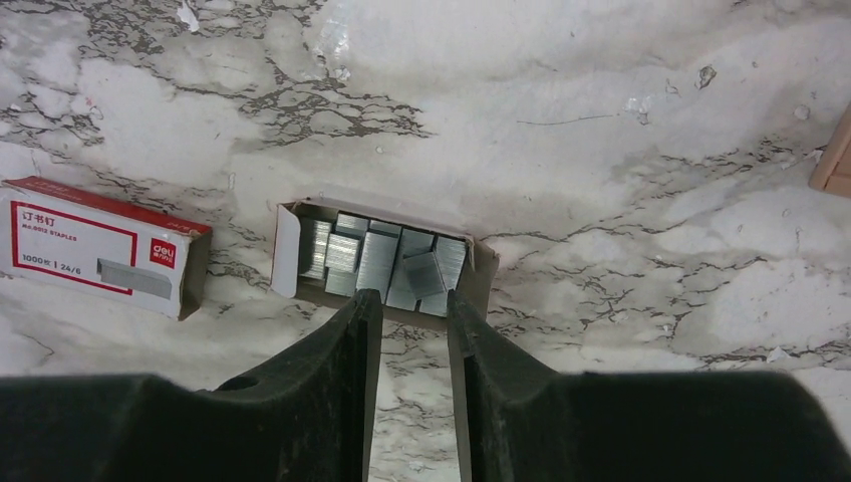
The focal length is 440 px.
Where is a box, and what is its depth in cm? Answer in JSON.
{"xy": [89, 243], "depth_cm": 15.9}
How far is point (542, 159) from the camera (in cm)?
16.7
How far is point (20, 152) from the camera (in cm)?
16.3
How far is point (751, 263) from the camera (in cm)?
18.3
